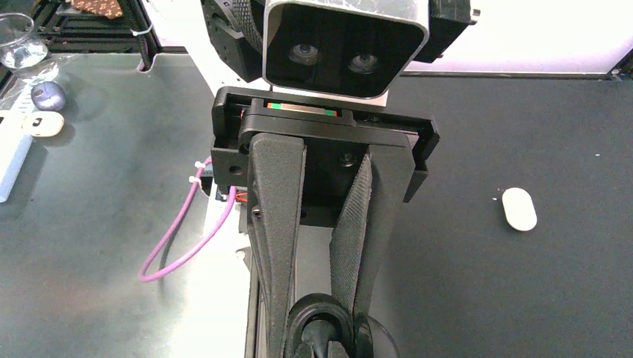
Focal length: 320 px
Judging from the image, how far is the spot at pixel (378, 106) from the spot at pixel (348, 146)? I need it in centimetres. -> 3.0
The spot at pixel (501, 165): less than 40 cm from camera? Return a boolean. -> false
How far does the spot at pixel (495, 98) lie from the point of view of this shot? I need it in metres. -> 0.613
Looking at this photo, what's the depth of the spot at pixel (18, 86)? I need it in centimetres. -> 58.3
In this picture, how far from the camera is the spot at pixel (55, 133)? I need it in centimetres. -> 52.3
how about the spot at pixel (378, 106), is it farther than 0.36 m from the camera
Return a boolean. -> false
